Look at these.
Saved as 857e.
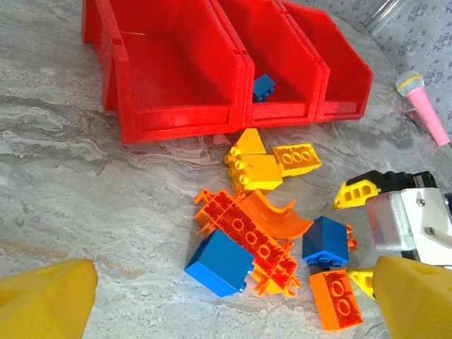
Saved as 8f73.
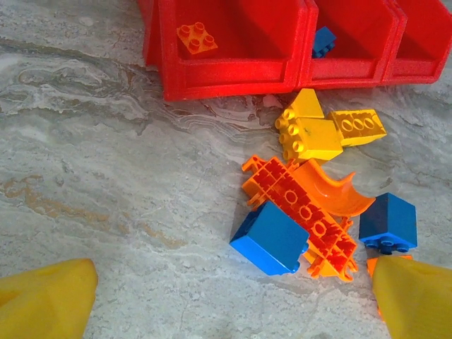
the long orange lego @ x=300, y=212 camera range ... 20.8 cm
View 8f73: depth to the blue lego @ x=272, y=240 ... 18.0 cm
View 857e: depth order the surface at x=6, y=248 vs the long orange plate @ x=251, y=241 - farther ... the long orange plate @ x=251, y=241
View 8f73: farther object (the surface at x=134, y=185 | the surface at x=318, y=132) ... the surface at x=318, y=132
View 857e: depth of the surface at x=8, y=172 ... 20.2 cm
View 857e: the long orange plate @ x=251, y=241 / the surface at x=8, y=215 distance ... 18.2 cm
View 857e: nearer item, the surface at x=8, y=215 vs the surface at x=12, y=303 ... the surface at x=12, y=303
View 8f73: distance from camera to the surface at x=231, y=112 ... 25.2 cm
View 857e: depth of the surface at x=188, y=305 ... 21.1 cm
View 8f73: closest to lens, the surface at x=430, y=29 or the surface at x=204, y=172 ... the surface at x=204, y=172
